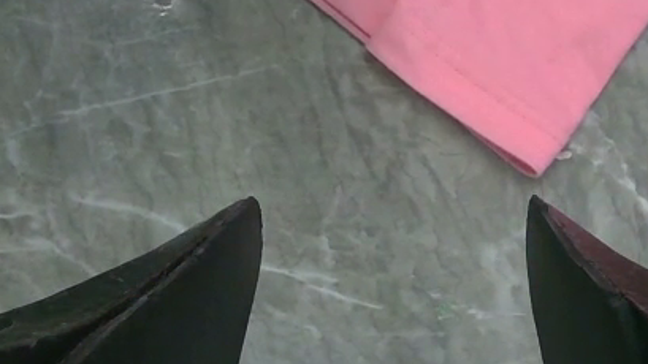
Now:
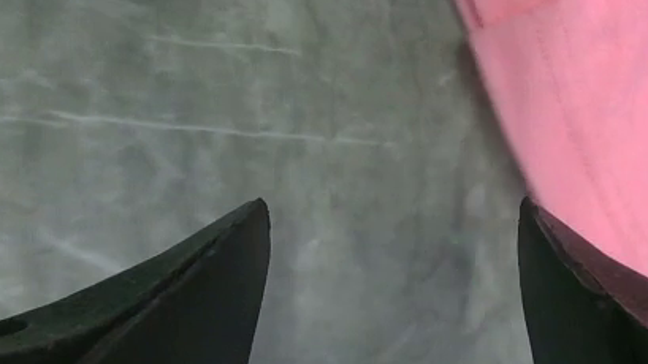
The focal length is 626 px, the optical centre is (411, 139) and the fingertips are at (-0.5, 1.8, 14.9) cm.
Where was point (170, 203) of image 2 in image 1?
[147, 150]
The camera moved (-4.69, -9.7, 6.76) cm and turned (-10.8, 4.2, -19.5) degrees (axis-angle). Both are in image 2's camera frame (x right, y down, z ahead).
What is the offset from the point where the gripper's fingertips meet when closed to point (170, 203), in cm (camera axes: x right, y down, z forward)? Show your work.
Match in image 1: (147, 150)
Lens distortion: small
With the camera's turn undone = (147, 150) rotated by (10.8, -4.2, 19.5) degrees = (116, -72)
Parallax in y = -72 - 203 = -275 px
Pixels from centre = -72 - 139 = -211 px
Depth = (focal length × move down - pixels from centre × move ahead) / parallax = (626 × (-9.7) - (-211) × 6.76) / (-275) = (-6072.2 - (-1426.36)) / (-275) = -4645.84 / (-275) = 16.9 cm
Right of the camera = (x - centre x) × depth / focal length = (170 - 411) × 16.9 / 626 = -6.5 cm
Down from the camera = (y - centre y) × depth / focal length = (203 - 139) × 16.9 / 626 = 1.7 cm
From the fingertips = (right, down, depth) - fingertips = (-6.5, 1.7, 16.9) - (-0.5, 1.8, 14.9) = (-6.0, -0.1, 2.0) cm
If I closed now, would that point be between the fingertips? no
